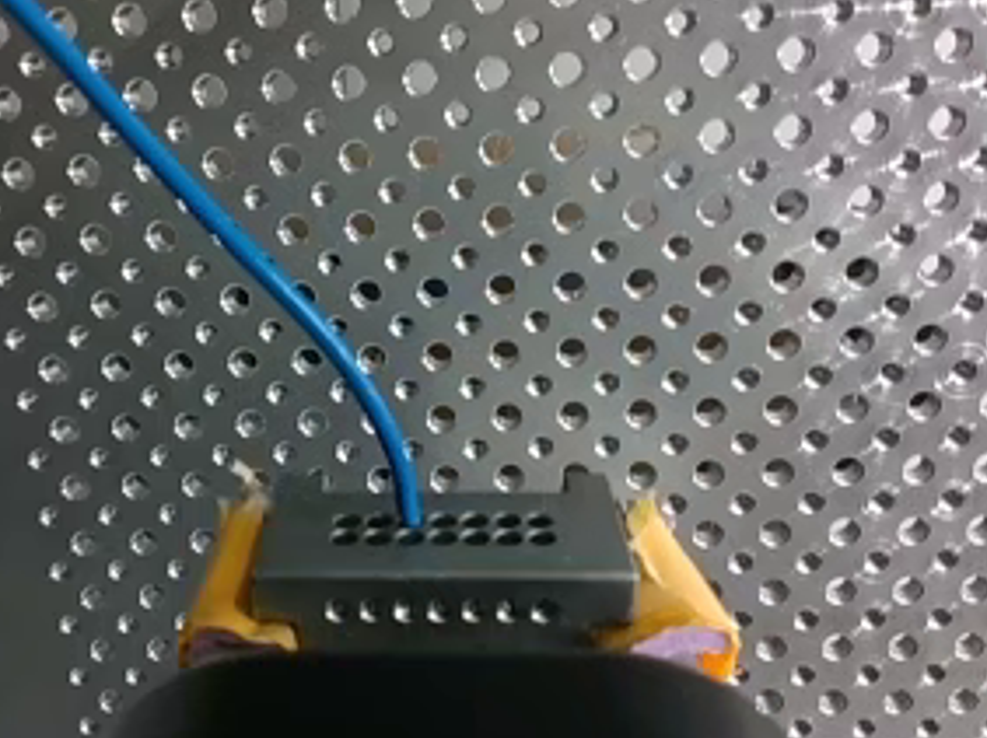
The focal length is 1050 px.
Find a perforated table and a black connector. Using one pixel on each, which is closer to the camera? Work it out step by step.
Perforated table: at (810, 292), depth ≈ 30.0 cm
Black connector: at (446, 547), depth ≈ 11.6 cm
Comparison: 11.6 < 30.0
Closer: black connector
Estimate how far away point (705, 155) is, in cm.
29.1
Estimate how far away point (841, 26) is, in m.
0.278
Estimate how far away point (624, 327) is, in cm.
30.8
